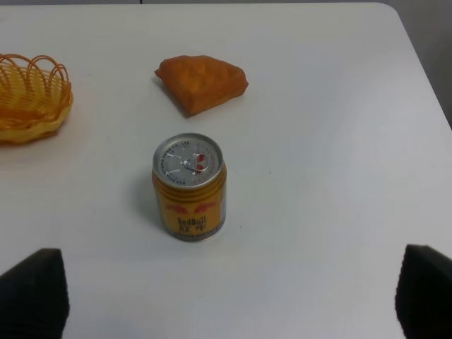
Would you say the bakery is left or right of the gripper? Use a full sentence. Relative to the gripper, the bakery is on the left.
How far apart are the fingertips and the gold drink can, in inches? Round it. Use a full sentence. Measured at the fingertips, my distance to the gold drink can is 9 inches.
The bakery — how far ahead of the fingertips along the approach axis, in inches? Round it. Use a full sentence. The approach depth from the fingertips to the bakery is about 16 inches.
